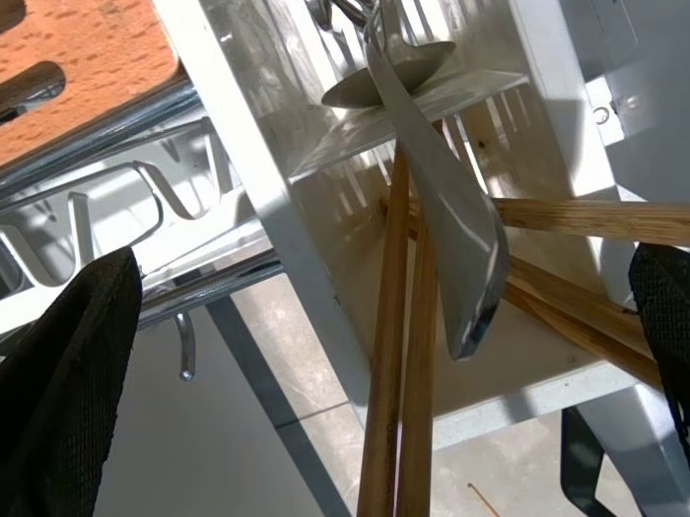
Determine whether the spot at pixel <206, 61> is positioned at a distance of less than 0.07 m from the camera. no
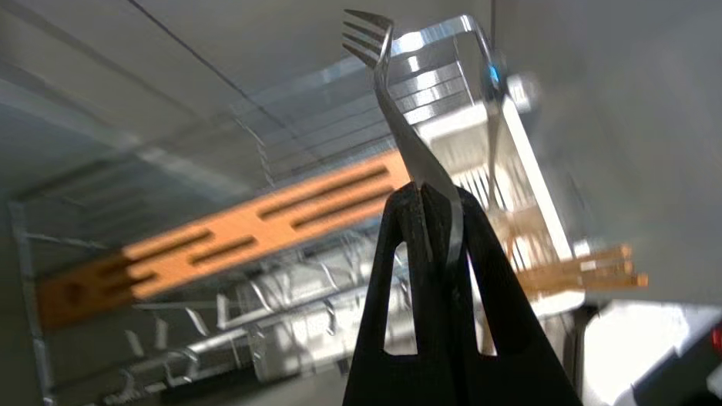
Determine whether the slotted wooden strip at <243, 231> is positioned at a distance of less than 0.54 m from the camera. yes
